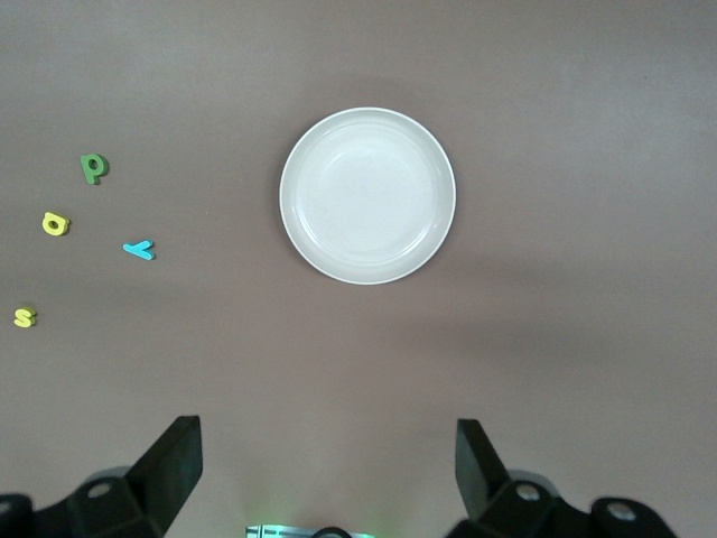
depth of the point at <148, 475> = 11.3 cm.
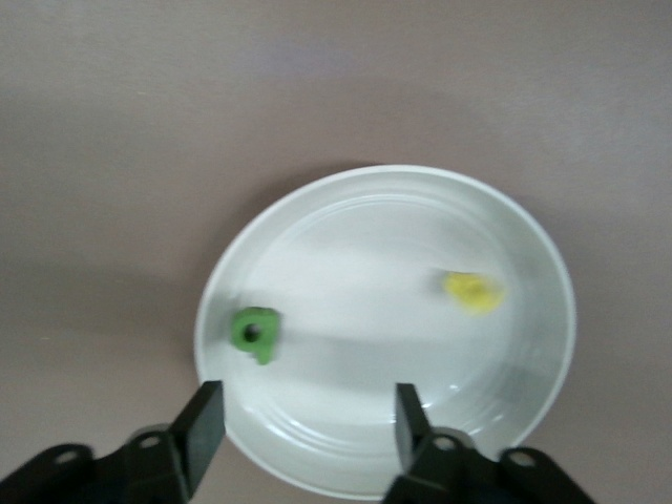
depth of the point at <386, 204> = 20.5 cm.
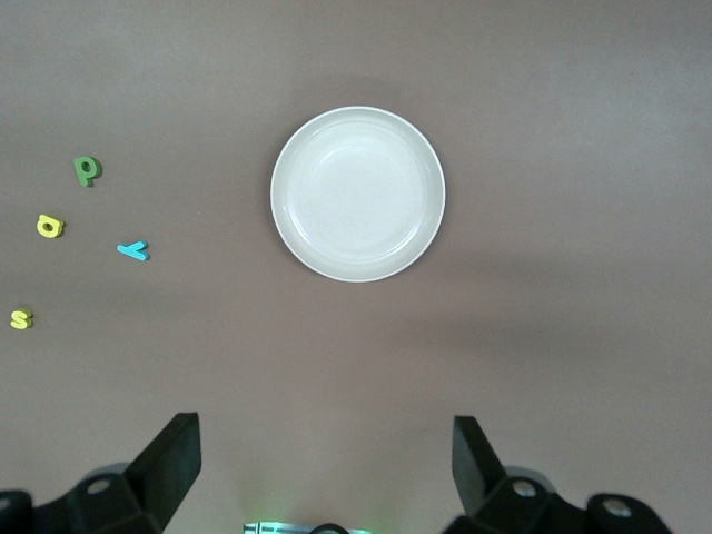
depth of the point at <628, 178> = 51.0 cm.
